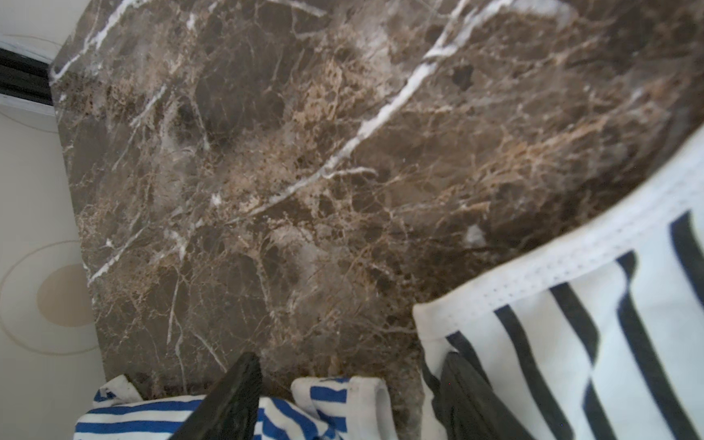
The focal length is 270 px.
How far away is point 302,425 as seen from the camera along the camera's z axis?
10.5 centimetres

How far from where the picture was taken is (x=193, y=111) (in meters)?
0.165

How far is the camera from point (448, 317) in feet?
0.315

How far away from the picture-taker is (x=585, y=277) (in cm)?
8.0

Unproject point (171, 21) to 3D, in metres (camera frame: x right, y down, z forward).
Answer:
(-0.117, -0.120, 0.172)

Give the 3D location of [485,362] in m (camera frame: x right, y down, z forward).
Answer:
(0.044, 0.044, 0.091)

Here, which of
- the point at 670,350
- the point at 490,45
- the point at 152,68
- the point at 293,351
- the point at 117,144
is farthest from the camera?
the point at 117,144

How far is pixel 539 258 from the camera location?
84 mm

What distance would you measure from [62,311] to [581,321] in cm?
38.2

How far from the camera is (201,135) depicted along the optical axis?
0.162 metres

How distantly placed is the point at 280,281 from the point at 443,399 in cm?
8.6

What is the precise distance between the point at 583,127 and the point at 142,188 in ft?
0.797

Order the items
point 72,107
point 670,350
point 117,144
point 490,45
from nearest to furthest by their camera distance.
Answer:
point 670,350, point 490,45, point 117,144, point 72,107

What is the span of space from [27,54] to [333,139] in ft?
1.219

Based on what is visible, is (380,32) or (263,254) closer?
(380,32)

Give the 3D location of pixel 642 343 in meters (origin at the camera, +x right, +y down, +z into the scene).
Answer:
(0.080, 0.032, 0.077)

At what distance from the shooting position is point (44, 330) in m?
0.241

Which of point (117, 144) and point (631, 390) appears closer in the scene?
point (631, 390)

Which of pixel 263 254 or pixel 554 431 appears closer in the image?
pixel 554 431

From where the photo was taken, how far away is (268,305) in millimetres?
143

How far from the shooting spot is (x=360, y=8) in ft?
0.382

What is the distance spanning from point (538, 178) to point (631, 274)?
0.113ft

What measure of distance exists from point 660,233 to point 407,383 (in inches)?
3.66
